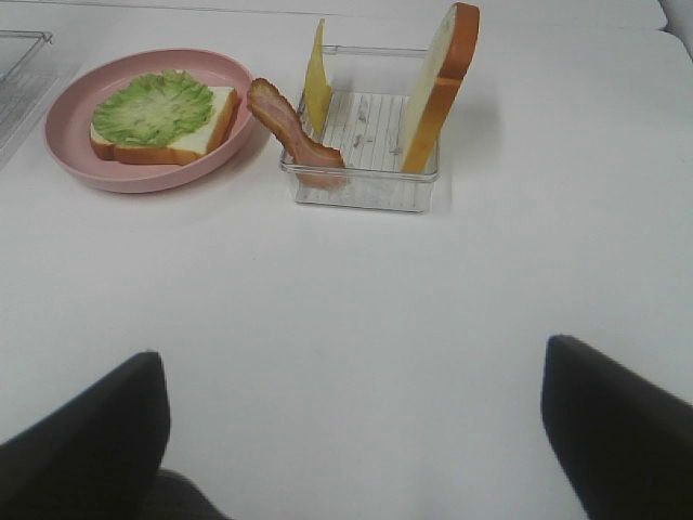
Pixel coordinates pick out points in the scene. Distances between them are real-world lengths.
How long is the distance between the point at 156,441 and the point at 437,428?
0.269 m

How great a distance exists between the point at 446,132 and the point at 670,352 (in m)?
0.274

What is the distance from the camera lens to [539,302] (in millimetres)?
409

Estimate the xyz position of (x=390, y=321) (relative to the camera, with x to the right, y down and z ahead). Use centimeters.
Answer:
(3.3, 6.0, 40.1)

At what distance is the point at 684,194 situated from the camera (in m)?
0.477

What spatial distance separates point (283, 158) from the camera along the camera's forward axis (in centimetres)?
45.4

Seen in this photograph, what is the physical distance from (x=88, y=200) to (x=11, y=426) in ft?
0.676

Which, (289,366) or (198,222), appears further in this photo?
(198,222)

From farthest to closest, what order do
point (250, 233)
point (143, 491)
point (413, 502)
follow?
point (250, 233)
point (413, 502)
point (143, 491)

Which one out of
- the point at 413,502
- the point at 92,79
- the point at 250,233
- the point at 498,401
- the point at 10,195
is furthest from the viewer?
the point at 92,79

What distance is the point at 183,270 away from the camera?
438 mm

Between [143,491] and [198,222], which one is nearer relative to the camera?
[143,491]

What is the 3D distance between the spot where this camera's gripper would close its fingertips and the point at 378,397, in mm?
255

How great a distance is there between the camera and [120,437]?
9.7 centimetres

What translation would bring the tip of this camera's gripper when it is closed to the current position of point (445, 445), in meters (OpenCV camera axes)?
(0.062, 0.098, 0.222)

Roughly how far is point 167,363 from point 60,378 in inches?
2.88

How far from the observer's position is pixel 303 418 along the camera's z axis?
0.356 m

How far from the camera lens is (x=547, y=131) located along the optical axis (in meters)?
0.536

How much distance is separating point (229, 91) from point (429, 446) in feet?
1.289

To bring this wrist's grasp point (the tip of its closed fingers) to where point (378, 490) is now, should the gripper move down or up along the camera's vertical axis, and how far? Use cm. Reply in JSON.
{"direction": "down", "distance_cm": 11.8}

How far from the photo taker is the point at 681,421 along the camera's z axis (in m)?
0.082

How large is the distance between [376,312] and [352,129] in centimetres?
21.7

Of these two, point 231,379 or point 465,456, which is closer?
point 465,456

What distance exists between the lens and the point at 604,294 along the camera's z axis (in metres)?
0.412

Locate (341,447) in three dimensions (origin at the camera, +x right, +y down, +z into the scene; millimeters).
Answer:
(-3, 131, 343)

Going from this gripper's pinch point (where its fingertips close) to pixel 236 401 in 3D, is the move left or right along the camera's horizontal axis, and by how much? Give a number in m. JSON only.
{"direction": "left", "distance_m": 0.074}

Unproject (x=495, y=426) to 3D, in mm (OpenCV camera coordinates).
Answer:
(96, 119, 350)
